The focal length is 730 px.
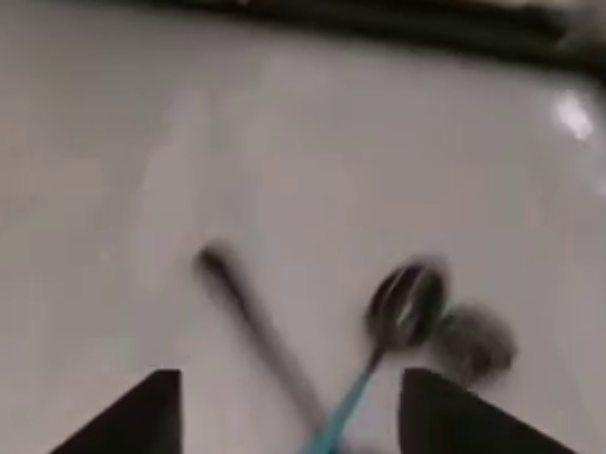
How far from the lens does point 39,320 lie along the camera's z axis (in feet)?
1.01

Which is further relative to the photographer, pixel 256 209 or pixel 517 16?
pixel 517 16

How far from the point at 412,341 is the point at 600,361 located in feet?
0.38

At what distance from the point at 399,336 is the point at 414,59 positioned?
283mm

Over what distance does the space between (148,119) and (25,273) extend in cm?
13.9

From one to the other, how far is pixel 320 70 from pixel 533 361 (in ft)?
0.81

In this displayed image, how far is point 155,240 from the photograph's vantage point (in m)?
0.36

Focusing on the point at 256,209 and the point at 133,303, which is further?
the point at 256,209

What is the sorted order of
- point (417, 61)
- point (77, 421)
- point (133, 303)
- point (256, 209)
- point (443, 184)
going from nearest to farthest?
point (77, 421), point (133, 303), point (256, 209), point (443, 184), point (417, 61)

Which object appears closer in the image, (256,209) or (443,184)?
(256,209)

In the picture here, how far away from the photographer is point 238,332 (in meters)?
0.34

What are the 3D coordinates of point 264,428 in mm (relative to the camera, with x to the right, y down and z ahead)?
(-17, 87, 310)

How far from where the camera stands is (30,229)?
13.47 inches

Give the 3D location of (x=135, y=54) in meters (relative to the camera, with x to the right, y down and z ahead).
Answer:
(-0.109, -0.111, 0.466)

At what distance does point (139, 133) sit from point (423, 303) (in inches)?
7.33

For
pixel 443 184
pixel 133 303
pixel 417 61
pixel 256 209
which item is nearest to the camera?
pixel 133 303

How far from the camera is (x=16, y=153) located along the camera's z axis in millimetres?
375

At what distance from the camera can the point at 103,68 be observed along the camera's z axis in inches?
17.62

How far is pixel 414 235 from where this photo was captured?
43.0 cm

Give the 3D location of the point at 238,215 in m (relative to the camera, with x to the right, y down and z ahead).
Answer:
(-0.036, -0.006, 0.395)

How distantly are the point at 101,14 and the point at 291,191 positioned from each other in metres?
0.19

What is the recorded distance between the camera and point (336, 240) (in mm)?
405

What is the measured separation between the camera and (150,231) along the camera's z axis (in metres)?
0.37
